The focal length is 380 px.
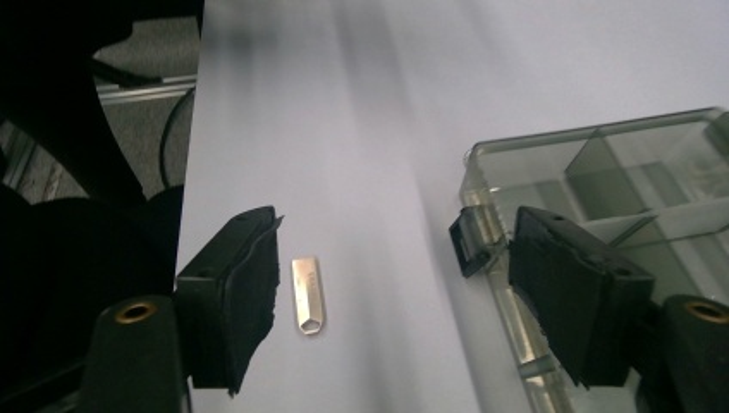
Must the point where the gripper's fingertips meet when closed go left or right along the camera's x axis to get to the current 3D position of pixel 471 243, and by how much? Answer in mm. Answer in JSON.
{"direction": "right", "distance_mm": 39}

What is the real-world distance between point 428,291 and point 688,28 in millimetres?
287

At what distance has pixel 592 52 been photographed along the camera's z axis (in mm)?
265

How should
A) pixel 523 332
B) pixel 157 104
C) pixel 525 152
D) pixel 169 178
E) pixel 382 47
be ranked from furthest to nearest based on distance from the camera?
pixel 157 104
pixel 169 178
pixel 382 47
pixel 525 152
pixel 523 332

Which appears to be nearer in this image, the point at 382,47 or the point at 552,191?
the point at 552,191

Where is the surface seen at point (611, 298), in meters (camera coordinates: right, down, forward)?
(0.044, 0.016, 0.066)

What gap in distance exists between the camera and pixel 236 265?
0.071m

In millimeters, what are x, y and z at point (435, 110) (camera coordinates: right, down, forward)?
(46, -61, 241)

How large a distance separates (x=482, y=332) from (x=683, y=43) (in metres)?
0.265

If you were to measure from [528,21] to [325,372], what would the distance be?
0.283 m

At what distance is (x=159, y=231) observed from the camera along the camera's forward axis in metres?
0.306

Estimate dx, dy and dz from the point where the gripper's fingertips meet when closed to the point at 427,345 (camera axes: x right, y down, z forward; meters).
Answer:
(0.020, 0.057, 0.058)

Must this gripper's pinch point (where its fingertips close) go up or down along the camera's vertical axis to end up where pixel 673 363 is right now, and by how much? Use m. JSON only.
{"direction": "down", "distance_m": 0.018}

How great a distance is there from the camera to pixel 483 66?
0.855ft

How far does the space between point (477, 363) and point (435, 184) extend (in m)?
0.096

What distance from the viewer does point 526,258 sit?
0.309 feet

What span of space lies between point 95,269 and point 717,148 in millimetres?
350

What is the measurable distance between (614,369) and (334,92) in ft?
0.721

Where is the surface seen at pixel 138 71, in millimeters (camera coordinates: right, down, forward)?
(-670, -401, 1103)

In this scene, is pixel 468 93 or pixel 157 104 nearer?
pixel 468 93

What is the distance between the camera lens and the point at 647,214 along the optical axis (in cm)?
15.3

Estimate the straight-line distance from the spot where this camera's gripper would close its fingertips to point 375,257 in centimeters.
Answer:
8.3

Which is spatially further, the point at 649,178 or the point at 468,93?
the point at 468,93

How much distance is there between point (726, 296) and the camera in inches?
7.04

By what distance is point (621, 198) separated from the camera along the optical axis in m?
0.169

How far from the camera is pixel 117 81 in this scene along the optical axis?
1032mm

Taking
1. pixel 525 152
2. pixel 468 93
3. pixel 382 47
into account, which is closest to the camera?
pixel 525 152
